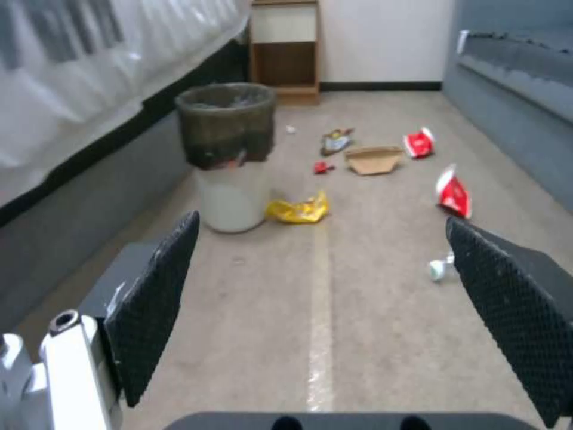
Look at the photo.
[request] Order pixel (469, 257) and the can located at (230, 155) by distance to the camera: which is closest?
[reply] Looks like pixel (469, 257).
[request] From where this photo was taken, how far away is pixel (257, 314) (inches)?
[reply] Depth: 22.7 inches.
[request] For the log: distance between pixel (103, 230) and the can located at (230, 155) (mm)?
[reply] Looks like 380 millimetres.
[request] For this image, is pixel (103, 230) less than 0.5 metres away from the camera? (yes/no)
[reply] no
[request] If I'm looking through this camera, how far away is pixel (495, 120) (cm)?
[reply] About 119.0 centimetres.
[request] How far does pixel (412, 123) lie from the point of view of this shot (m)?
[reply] I'd say 1.415 metres.
